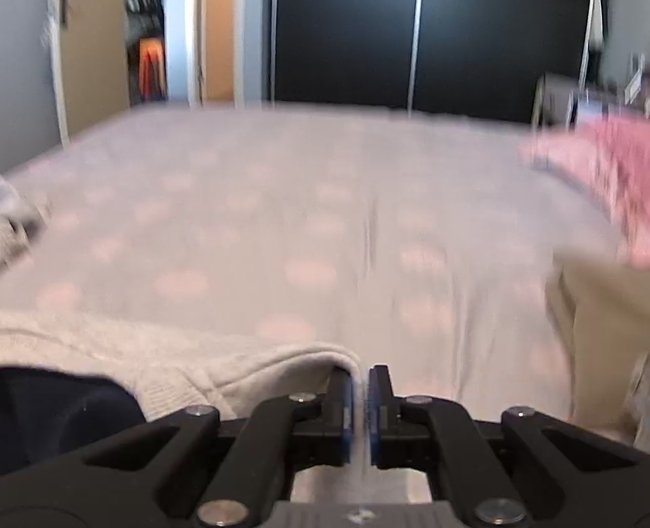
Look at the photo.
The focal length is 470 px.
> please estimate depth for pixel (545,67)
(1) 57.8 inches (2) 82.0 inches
(2)
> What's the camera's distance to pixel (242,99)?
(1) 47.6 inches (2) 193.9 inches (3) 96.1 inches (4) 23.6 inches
(3)
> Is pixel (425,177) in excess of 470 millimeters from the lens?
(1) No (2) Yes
(2)
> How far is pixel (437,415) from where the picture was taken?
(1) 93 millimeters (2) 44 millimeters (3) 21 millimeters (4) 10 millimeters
(1)
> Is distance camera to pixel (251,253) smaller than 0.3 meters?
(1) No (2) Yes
(1)
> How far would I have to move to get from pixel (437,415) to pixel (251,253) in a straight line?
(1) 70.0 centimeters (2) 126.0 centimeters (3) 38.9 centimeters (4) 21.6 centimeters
(1)
